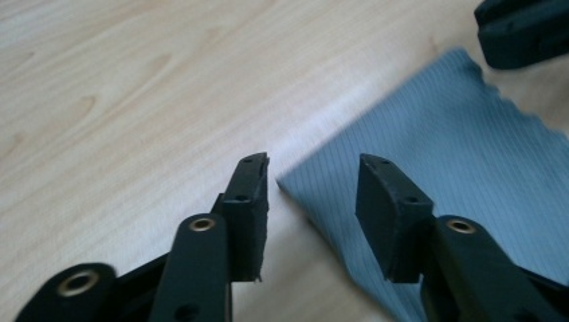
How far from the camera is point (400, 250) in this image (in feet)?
0.24

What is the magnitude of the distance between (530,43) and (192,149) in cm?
15.6

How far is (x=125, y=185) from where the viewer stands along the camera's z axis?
143 millimetres

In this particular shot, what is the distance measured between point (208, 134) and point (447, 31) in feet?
0.52

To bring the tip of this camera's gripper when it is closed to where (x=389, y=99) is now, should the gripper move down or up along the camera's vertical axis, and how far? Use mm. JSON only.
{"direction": "up", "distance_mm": 40}

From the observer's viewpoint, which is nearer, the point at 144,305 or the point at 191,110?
the point at 144,305

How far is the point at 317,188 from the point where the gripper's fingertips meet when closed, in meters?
0.02

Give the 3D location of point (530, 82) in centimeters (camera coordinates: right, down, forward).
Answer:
(13.5, -4.3, 15.8)

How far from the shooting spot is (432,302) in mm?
65

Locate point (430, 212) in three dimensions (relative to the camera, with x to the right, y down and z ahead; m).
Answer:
(0.035, 0.012, 0.069)

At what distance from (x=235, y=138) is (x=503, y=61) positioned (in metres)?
0.13

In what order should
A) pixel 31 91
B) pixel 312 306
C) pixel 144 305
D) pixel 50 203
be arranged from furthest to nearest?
pixel 31 91
pixel 50 203
pixel 312 306
pixel 144 305

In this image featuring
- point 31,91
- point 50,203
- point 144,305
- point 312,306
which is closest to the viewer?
point 144,305

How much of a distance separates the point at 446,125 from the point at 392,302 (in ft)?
0.30

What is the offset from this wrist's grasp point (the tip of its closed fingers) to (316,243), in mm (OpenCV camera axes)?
(4, 28, 13)

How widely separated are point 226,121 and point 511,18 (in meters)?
0.14

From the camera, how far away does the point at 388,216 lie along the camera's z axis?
0.247 ft

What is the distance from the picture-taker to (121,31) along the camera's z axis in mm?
195

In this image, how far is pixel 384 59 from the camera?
171mm

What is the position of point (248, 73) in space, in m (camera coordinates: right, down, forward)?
(-0.021, -0.052, 0.172)

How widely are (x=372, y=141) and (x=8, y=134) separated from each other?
19.7cm

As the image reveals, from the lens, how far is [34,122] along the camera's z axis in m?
0.16

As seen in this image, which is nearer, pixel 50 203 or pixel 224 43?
pixel 50 203

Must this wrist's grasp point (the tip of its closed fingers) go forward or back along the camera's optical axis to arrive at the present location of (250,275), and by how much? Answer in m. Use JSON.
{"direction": "back", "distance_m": 0.036}

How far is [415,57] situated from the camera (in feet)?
0.56

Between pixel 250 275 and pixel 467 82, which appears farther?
pixel 467 82

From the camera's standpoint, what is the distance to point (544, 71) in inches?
6.34
